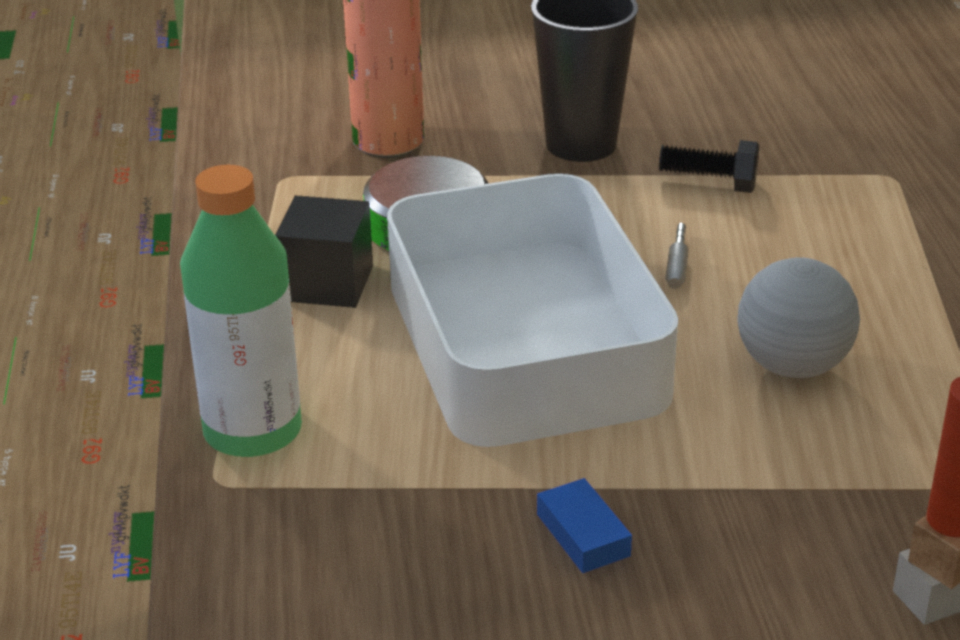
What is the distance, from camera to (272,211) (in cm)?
118.3

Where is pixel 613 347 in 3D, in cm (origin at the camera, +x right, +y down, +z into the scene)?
(7.5, 1.5, 95.5)

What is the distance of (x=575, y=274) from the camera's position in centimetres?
110.9

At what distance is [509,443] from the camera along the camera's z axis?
0.973 metres

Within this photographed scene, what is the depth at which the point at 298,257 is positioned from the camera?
107.1 cm

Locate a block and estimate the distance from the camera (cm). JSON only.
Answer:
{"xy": [327, 249], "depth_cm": 106.4}

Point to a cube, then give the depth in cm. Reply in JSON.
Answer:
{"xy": [935, 554], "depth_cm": 83.5}

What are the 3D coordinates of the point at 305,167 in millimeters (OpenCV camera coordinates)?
(-126, -110, 1234)

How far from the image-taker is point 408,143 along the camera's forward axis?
123.8 cm

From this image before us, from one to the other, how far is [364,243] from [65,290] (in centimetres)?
137.6

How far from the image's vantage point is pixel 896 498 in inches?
36.69

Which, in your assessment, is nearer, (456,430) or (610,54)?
(456,430)

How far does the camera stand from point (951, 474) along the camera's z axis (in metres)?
0.808

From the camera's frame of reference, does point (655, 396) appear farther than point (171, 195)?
No

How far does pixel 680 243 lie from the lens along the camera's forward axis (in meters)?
1.119

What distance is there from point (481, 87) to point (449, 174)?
0.199 meters

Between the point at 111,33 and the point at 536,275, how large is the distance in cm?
210.8

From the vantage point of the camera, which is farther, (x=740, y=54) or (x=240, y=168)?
(x=740, y=54)

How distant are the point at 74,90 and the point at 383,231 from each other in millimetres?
1873
